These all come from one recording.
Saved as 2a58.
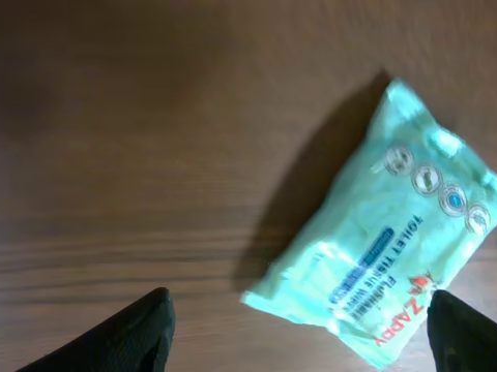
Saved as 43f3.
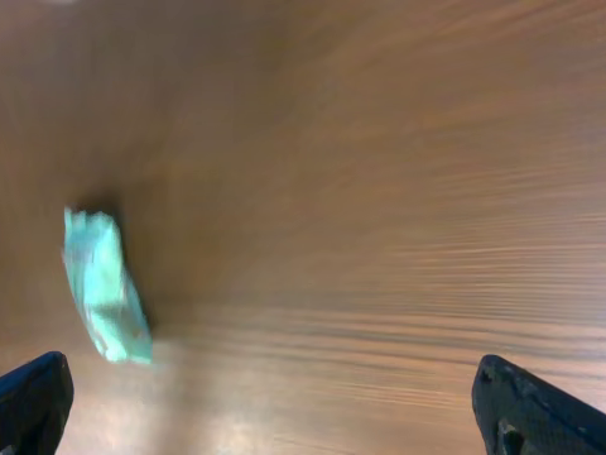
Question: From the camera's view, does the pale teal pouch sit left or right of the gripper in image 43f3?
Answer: Left

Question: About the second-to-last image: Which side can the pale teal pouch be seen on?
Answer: Right

